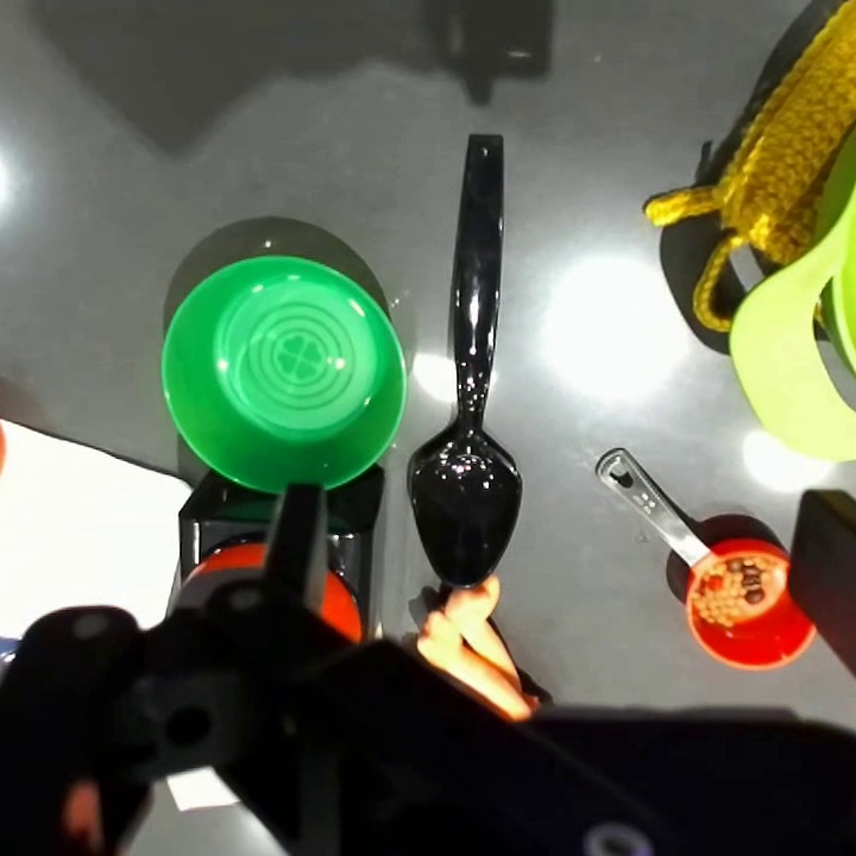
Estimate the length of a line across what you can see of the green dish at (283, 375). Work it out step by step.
Real size ~ 11.9 cm
Edge pixels: (163, 386), (403, 361)
Apparent size = sqrt((403 - 163)**2 + (386 - 361)**2) = 241 px
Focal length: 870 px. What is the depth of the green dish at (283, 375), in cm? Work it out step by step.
Distance from the camera = focal length * real size / apparent size = 870 * 11.9 / 241 = 43.0 cm
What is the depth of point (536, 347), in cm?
45.1
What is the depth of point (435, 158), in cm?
42.3
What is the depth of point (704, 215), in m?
0.42
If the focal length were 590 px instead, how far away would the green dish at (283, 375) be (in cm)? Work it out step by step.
Distance from the camera = focal length * real size / apparent size = 590 * 11.9 / 241 = 29.1 cm
